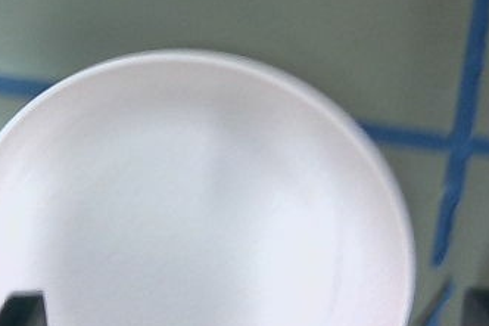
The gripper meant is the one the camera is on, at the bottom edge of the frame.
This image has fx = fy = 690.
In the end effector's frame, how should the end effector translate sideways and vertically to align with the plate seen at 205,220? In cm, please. left: 1.4 cm, down: 3.7 cm
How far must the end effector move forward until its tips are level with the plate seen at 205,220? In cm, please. ~20.0 cm
